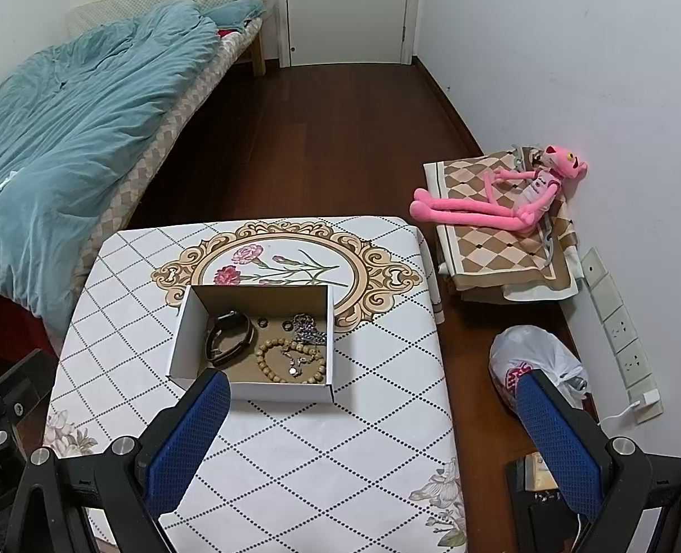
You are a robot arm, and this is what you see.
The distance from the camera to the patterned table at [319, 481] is 32.3 cm.
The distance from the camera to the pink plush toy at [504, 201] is 89.6 cm.
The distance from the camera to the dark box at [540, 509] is 56.5 cm.
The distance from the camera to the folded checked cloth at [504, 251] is 78.2 cm.
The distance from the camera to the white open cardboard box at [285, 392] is 34.2 cm.
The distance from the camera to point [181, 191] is 129.5 cm.
